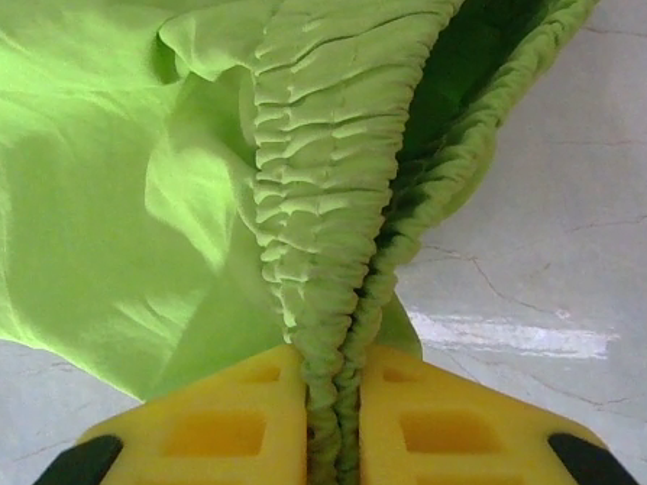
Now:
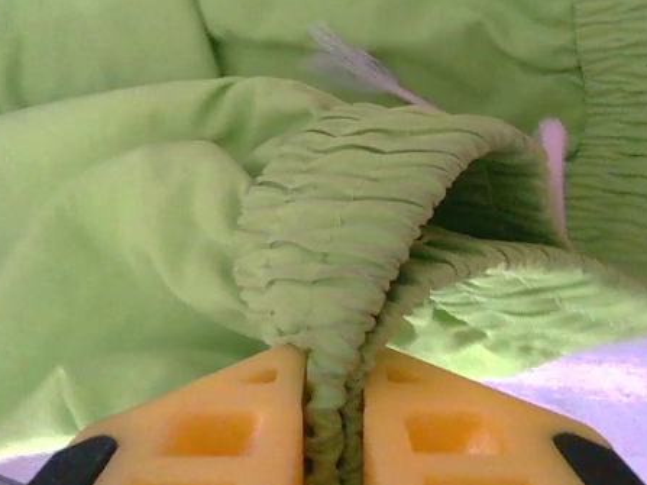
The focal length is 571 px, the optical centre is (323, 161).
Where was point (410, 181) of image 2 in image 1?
moved
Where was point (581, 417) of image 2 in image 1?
[446, 324]
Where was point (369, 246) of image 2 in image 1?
moved
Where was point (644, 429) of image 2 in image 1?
[516, 335]
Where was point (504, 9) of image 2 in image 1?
out of view
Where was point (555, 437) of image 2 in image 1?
on the gripper
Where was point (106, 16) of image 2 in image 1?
out of view
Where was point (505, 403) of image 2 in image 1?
on the gripper
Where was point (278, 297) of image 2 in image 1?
moved
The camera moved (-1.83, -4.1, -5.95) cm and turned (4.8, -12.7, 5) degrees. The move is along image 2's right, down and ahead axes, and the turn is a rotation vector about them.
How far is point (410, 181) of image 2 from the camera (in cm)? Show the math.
In image 1: it moved, so can't triangulate
Depth ≈ 8.8 cm
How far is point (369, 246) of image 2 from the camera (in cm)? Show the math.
In image 1: it moved, so can't triangulate
Depth ≈ 8.2 cm
